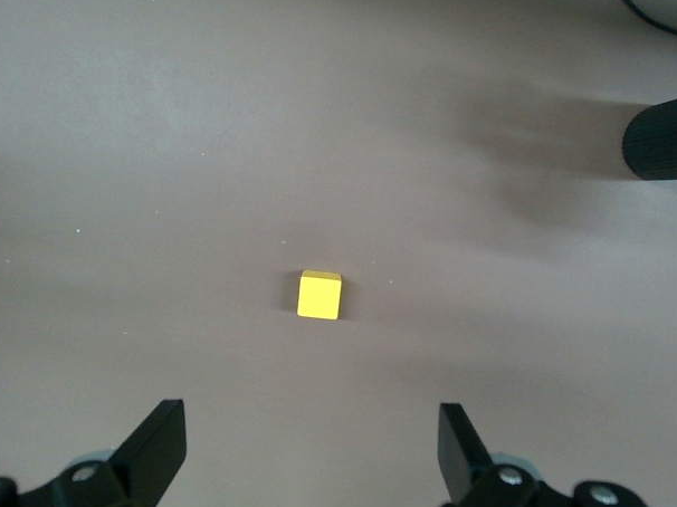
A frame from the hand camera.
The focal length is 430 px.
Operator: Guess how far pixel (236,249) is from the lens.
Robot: roughly 57.1 centimetres
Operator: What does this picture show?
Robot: It shows a yellow block on a smooth grey surface, seen from above between the open fingers of a black gripper.
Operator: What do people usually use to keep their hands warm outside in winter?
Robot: Gloves or mittens
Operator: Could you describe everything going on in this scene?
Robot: A small yellow block sits on a plain grey surface, with two black gripper fingers reaching in from the bottom of the view. At the right edge there is a dark, rounded object casting a soft shadow, and part of another dark-edged item shows in the top right corner.
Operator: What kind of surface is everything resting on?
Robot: A plain, smooth grey surface
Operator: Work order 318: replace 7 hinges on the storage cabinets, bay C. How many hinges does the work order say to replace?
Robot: The work order says to replace 7 hinges.
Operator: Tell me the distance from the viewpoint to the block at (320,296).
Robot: roughly 52.8 centimetres
